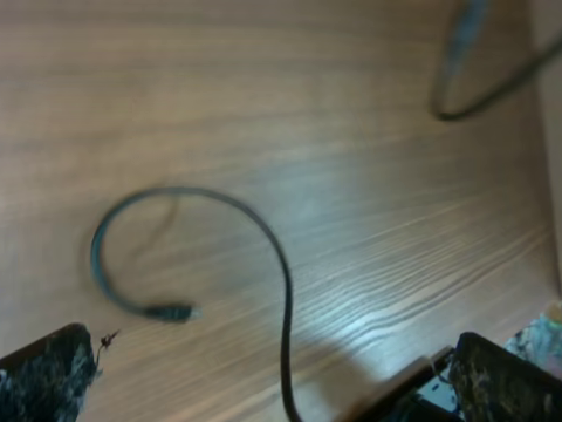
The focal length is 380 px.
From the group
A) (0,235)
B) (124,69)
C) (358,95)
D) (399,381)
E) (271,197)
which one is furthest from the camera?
(399,381)

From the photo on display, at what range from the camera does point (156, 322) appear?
363 millimetres

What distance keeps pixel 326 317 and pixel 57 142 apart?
1.138 feet

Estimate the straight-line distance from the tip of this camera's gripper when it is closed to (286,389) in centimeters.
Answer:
38.8

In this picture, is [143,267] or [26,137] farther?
[143,267]

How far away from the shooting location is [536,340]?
2.249 metres

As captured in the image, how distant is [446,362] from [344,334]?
0.217m

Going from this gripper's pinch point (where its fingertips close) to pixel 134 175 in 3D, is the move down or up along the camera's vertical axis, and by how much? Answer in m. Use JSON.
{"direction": "up", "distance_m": 0.067}

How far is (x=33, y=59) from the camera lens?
1.019ft

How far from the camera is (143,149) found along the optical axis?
1.173ft

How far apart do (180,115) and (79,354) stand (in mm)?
320

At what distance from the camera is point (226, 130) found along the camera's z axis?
1.320ft

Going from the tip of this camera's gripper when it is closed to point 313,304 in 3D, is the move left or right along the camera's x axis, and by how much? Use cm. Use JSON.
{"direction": "right", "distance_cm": 4.1}

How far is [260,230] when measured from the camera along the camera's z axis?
42.4 cm

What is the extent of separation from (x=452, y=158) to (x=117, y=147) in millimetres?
501

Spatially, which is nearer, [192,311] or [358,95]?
[192,311]

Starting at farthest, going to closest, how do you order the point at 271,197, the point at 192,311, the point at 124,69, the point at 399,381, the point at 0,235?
1. the point at 399,381
2. the point at 271,197
3. the point at 192,311
4. the point at 124,69
5. the point at 0,235

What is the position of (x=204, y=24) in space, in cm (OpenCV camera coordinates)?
(-7.9, -19.2, 38.9)

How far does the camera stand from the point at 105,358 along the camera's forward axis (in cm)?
33.9

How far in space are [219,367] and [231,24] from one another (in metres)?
0.365

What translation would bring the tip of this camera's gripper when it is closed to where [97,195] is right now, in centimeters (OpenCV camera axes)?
(-16.2, -4.8, 24.1)

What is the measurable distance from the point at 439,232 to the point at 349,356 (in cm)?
24.3

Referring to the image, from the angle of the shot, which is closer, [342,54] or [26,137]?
[26,137]

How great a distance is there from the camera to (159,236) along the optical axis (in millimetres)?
365

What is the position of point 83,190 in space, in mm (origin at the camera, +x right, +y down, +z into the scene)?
(-173, -18, 330)

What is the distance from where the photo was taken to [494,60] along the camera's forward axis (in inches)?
26.71

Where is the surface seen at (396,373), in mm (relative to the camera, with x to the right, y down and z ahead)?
(165, 232, 542)
